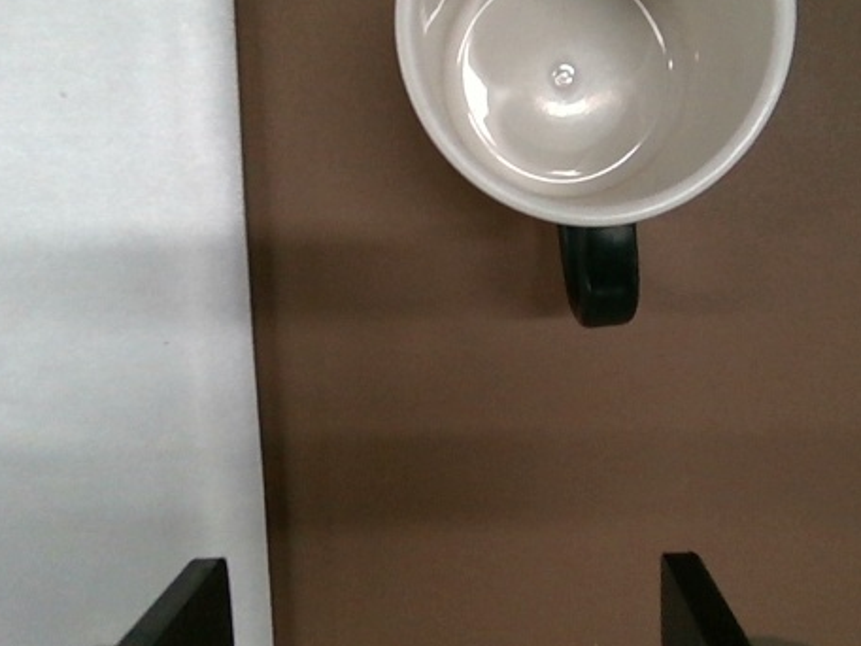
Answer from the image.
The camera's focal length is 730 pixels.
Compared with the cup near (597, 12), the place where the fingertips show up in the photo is lower.
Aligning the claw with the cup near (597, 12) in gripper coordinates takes 47 millimeters right and 149 millimeters up.
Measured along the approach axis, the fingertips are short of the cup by 108 millimeters.
